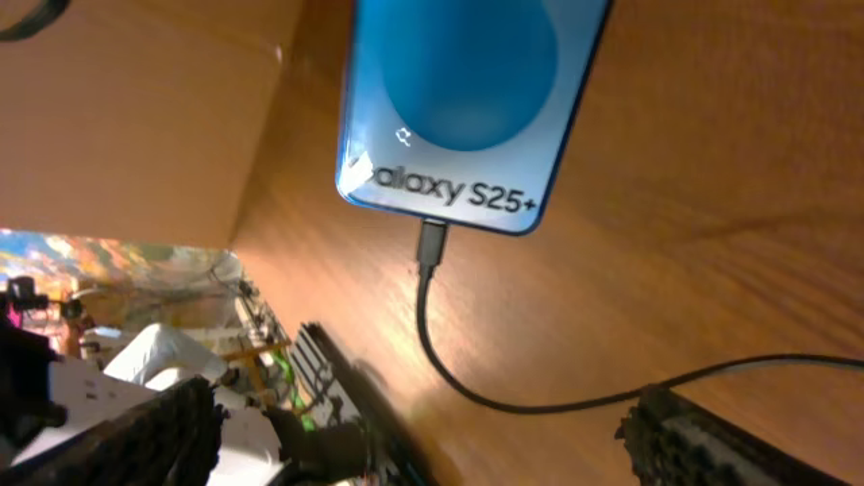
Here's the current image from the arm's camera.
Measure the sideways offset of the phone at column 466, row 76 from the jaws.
Right by 1.2 cm.
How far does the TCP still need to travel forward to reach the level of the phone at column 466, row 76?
Approximately 7.4 cm.
